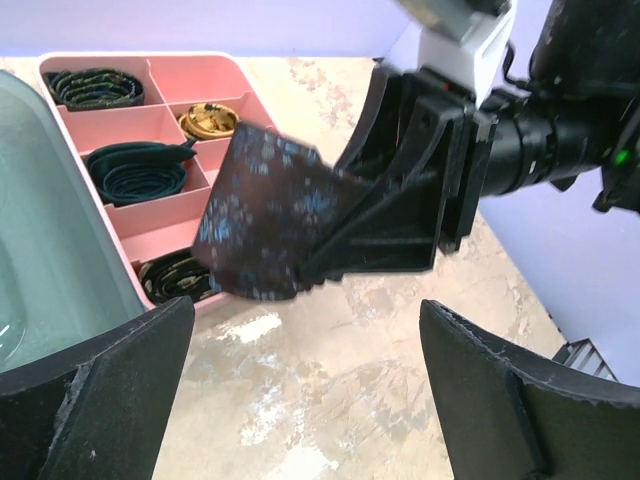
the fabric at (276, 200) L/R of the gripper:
left
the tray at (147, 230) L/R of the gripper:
left
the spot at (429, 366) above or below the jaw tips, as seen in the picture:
below
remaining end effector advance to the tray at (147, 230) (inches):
8.8
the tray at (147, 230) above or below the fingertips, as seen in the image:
above
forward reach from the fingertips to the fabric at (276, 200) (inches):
2.4
